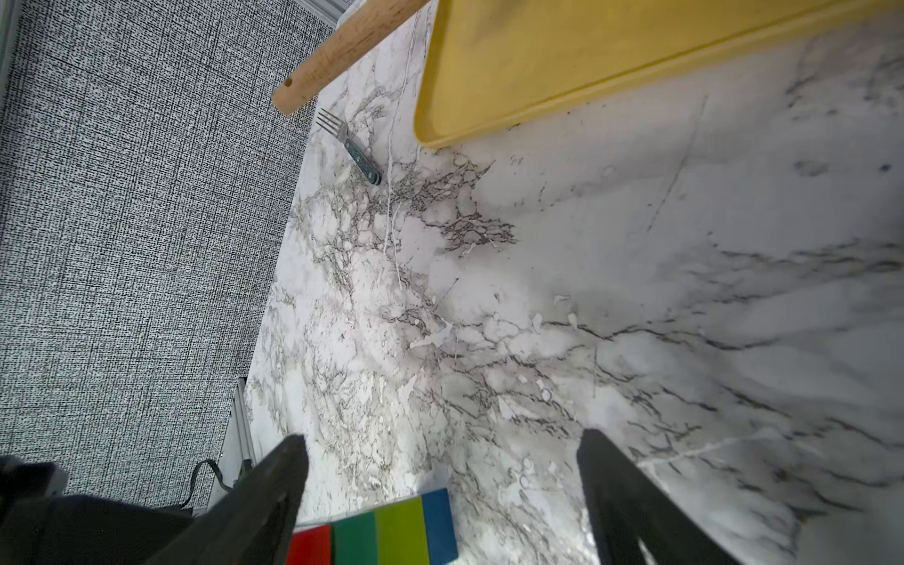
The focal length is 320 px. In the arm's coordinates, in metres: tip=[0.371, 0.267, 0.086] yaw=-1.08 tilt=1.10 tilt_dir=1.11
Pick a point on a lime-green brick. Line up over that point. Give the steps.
Lime-green brick: at (400, 519)
Spot straight below the gripper: (570, 436)
Gap right in the image ~ -0.082 m
Gap up in the image ~ -0.041 m
Image right, in the arm's axes = (cos(yaw), sin(yaw)) = (cos(-1.08), sin(-1.08)) = (0.471, -0.882)
Image up, in the arm's axes = (-sin(yaw), cos(yaw)) = (0.882, 0.471)
Move = gap right * image right + gap up * image up = -0.082 * (0.471, -0.882) + (-0.041) * (0.882, 0.471) = (-0.075, 0.053) m
Goal = tip + move = (0.371, 0.267) + (-0.075, 0.053) = (0.296, 0.320) m
Distance to move = sqrt((-0.075)**2 + 0.053**2) = 0.092 m
Lined up before the move (within 0.02 m)? 0.092 >= 0.02, so no
